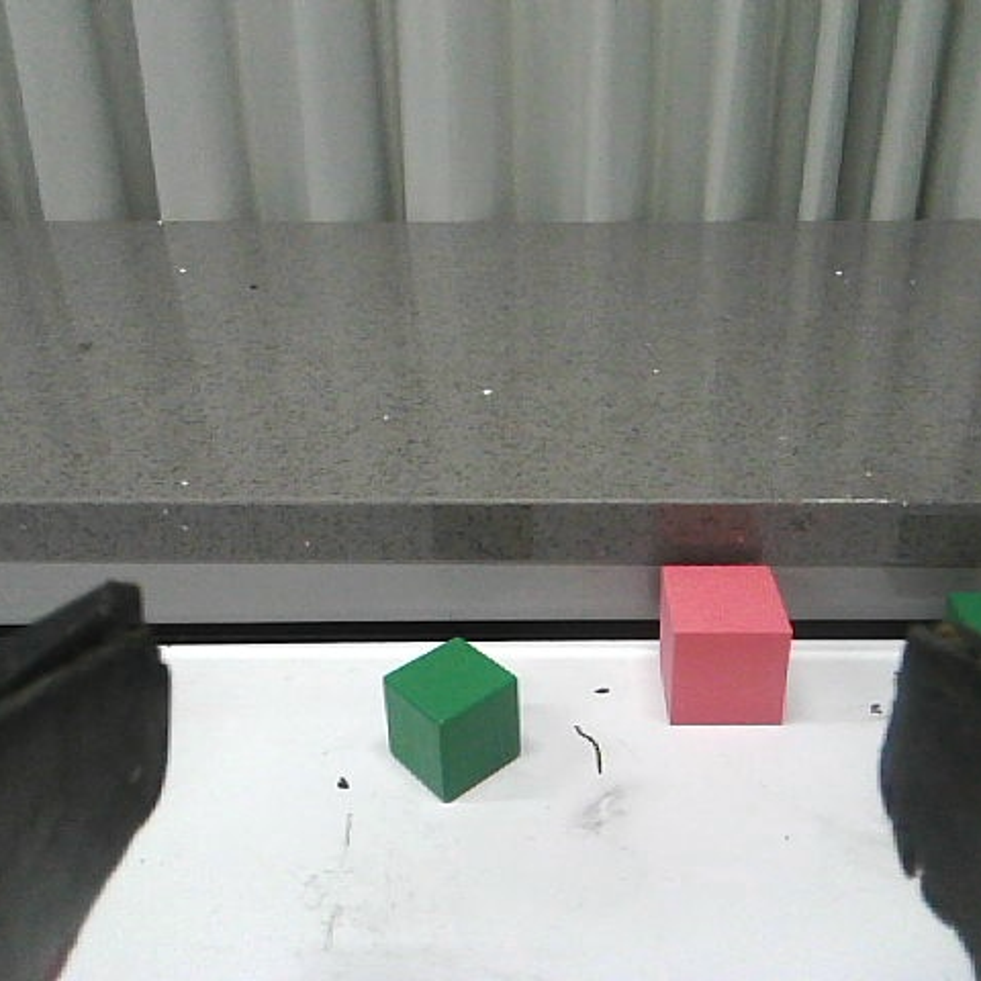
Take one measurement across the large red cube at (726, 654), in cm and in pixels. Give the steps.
Real span ≈ 8.1 cm
Edge pixels: (726, 567), (726, 722)
Span in the image = 722 − 567 = 155 px
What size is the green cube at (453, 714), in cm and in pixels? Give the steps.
Real span ≈ 7.0 cm
Edge pixels: (396, 753), (511, 676)
Span in the image = √((511 − 396)² + (753 − 676)²) = 138 px
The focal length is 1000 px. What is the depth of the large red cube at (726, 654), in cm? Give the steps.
Depth = focal length × real span ÷ span in the image = 1000 × 8.1 ÷ 155 = 52.3 cm
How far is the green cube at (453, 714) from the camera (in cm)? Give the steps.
Depth = focal length × real span ÷ span in the image = 1000 × 7.0 ÷ 138 = 50.7 cm
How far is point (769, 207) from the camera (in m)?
1.12
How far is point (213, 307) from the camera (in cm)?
84.8
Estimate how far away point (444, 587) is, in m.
0.58
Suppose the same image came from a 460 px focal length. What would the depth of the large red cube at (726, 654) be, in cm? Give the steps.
Depth = focal length × real span ÷ span in the image = 460 × 8.1 ÷ 155 = 24.0 cm
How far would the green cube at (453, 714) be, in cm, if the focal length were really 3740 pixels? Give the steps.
Depth = focal length × real span ÷ span in the image = 3740 × 7.0 ÷ 138 = 189.7 cm
